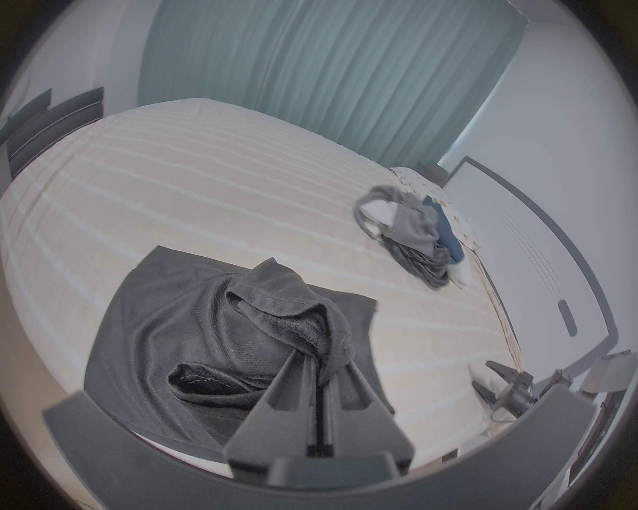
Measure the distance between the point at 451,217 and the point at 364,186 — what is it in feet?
1.63

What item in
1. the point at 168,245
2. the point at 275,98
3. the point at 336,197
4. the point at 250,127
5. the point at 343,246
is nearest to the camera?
the point at 168,245

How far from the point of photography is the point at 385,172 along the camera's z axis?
3.256 feet

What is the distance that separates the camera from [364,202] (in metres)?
0.44

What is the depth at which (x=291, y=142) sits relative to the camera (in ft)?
2.23

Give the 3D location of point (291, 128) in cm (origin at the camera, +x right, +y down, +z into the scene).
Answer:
(-15.7, -74.5, 86.8)

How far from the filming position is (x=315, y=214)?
0.38 meters

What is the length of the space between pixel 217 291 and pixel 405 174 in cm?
125.8

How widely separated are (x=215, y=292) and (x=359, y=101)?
162.2cm

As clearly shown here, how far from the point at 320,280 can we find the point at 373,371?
0.16 m

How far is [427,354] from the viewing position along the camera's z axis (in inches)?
10.19

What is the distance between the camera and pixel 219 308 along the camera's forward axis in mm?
152

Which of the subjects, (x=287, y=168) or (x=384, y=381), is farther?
(x=287, y=168)

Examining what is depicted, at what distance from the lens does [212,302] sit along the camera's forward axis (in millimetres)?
155

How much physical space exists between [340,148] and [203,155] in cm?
84.7

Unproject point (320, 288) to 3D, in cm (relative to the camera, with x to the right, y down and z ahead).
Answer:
(0.3, 5.0, 25.7)

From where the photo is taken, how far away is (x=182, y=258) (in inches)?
7.14

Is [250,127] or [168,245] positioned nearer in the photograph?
[168,245]

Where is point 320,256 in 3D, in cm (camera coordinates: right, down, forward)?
(0.4, 0.2, 30.5)

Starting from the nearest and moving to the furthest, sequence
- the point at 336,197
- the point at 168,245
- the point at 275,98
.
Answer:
the point at 168,245, the point at 336,197, the point at 275,98

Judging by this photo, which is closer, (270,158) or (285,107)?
(270,158)

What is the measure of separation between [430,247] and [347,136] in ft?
4.43

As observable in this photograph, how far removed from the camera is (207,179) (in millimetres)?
312
